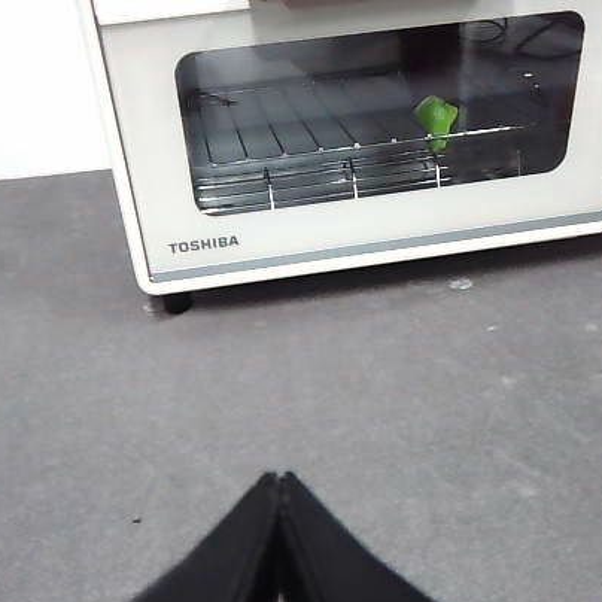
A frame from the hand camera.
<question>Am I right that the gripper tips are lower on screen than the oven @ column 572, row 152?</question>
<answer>Yes.</answer>
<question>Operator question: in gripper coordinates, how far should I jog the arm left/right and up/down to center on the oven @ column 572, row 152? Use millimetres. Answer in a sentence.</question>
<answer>It's 174mm to the right and 44mm up in the gripper's frame.</answer>
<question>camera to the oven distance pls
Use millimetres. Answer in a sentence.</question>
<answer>I'd estimate 404mm.</answer>
